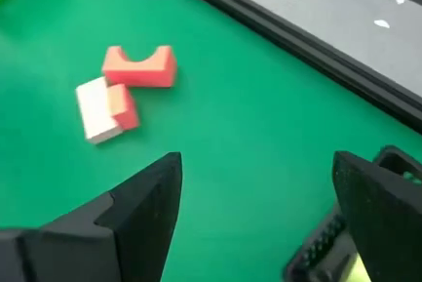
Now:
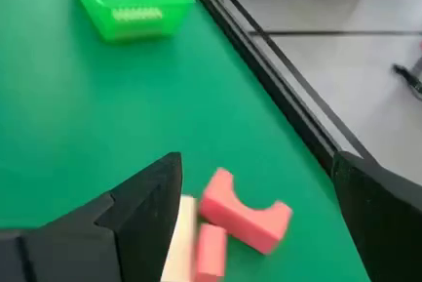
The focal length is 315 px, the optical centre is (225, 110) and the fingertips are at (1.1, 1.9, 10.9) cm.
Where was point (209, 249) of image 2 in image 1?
[116, 99]
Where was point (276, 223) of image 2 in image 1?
[160, 61]
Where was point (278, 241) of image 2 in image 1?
[172, 73]
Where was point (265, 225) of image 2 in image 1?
[154, 67]
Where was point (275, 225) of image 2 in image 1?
[159, 63]
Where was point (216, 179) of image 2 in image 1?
[109, 55]
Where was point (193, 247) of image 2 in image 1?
[109, 103]
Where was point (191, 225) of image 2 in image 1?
[106, 94]
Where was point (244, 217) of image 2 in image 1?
[134, 69]
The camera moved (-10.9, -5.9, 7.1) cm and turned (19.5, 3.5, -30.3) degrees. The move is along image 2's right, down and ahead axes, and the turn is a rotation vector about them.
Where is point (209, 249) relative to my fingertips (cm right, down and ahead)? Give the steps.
In image 1: (116, 99)
Lens distortion: small
Without the rotation = (116, 99) rotated by (-19.5, -3.5, 30.3) degrees = (86, 143)
Disparity in x = 86 - 209 = -123 px
Pixels from centre = 86 - 225 = -139 px
Depth = (focal length * move right - pixels from centre * move ahead) / disparity = (315 * (-10.9) - (-139) * 7.1) / (-123) = (-3433.5 - (-986.9)) / (-123) = -2446.6 / (-123) = 19.9 cm
Right of the camera = (x - centre x) * depth / focal length = (209 - 225) * 19.9 / 315 = -1.0 cm
Down from the camera = (y - centre y) * depth / focal length = (249 - 110) * 19.9 / 315 = 8.8 cm
From the fingertips = (right, down, depth) - fingertips = (-1.0, 8.8, 19.9) - (1.1, 1.9, 10.9) = (-2.1, 6.9, 9.0) cm
If I closed now, would that point be between the fingertips? no
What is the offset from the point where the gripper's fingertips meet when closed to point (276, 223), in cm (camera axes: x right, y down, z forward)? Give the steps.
In image 1: (160, 61)
Lens distortion: small
Without the rotation = (160, 61) rotated by (-19.5, -3.5, 30.3) degrees = (147, 133)
Disparity in x = 147 - 276 = -129 px
Pixels from centre = 147 - 225 = -78 px
Depth = (focal length * move right - pixels from centre * move ahead) / disparity = (315 * (-10.9) - (-78) * 7.1) / (-129) = (-3433.5 - (-553.8)) / (-129) = -2879.7 / (-129) = 22.3 cm
Right of the camera = (x - centre x) * depth / focal length = (276 - 225) * 22.3 / 315 = 3.6 cm
Down from the camera = (y - centre y) * depth / focal length = (223 - 110) * 22.3 / 315 = 8.0 cm
From the fingertips = (right, down, depth) - fingertips = (3.6, 8.0, 22.3) - (1.1, 1.9, 10.9) = (2.5, 6.1, 11.4) cm
If I closed now, would that point be between the fingertips? no
